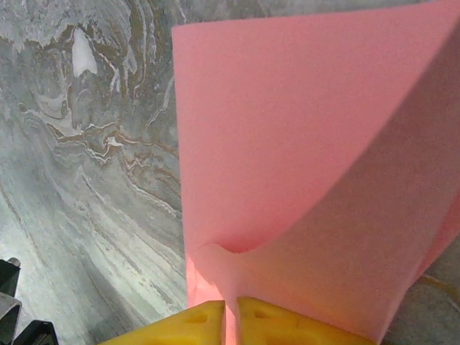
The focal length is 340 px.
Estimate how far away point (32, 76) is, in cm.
17.7
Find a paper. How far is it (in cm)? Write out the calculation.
Pixel: (342, 134)
Edges: (339, 13), (360, 334)
Apparent size = sqrt((360 - 339)**2 + (334 - 13)**2) = 322 px
Real size ~ 6.2 cm
Depth = focal length * real size / apparent size = 340 * 6.2 / 322 = 6.5 cm
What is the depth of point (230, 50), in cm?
7.8
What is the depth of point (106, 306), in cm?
17.1
